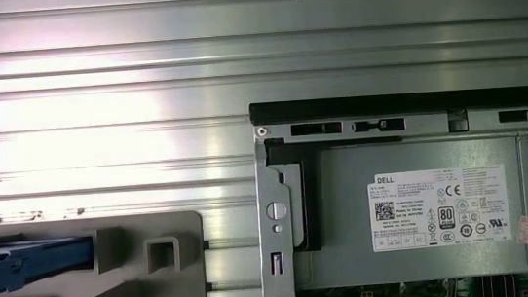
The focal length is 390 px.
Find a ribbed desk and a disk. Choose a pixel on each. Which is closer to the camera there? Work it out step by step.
Ribbed desk: at (278, 51), depth: about 37.8 cm
Disk: at (33, 260), depth: about 25.5 cm
Comparison: 25.5 < 37.8
Answer: disk
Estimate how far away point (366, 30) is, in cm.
38.0
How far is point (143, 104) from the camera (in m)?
0.376
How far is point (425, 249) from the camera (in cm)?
21.2
